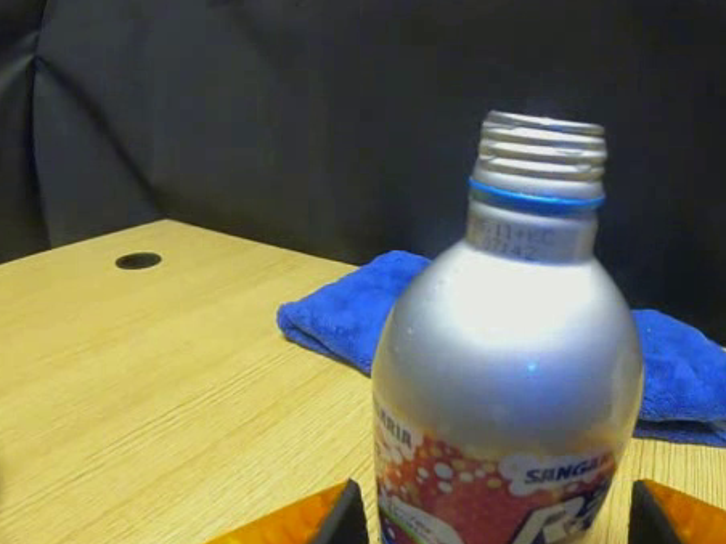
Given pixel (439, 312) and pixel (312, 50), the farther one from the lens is pixel (312, 50).
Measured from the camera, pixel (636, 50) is 292 millimetres away.
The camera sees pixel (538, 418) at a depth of 79 millimetres.
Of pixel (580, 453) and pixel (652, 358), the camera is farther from pixel (652, 358).
